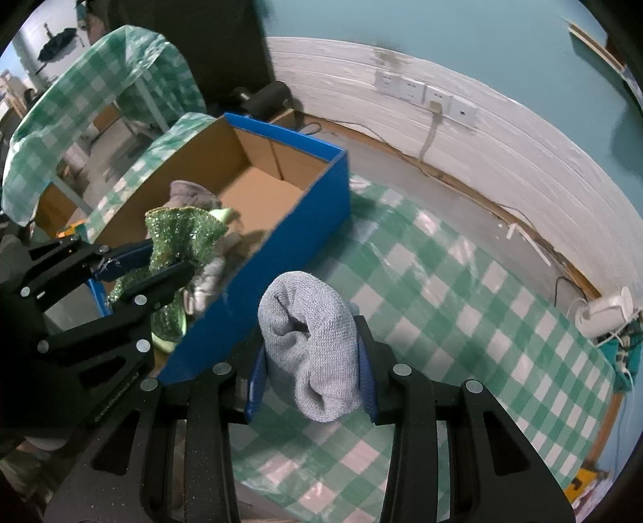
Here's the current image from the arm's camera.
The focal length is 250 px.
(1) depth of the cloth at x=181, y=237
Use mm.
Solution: Looking through the camera, the cloth at x=181, y=237 is about 138 millimeters away.
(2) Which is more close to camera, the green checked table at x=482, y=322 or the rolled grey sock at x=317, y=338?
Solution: In the depth comparison of the green checked table at x=482, y=322 and the rolled grey sock at x=317, y=338, the closer one is the rolled grey sock.
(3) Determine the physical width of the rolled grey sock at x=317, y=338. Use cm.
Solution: The rolled grey sock at x=317, y=338 measures 3.6 centimeters across.
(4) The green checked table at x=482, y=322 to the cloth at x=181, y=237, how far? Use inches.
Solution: distance from the green checked table at x=482, y=322 to the cloth at x=181, y=237 is roughly 12.8 inches
